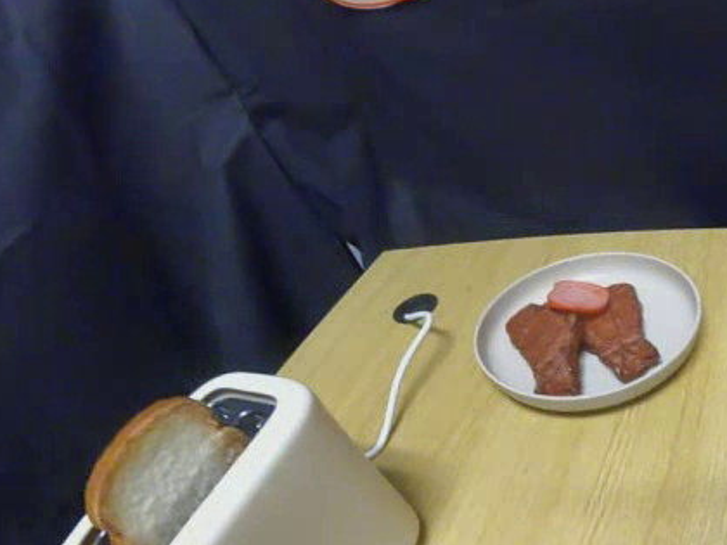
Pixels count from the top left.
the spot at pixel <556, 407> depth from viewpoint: 40.1 cm
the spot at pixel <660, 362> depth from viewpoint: 39.4 cm
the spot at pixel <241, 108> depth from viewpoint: 101.9 cm
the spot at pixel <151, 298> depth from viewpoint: 98.9 cm
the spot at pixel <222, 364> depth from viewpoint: 107.4 cm
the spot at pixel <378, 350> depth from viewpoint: 63.0 cm
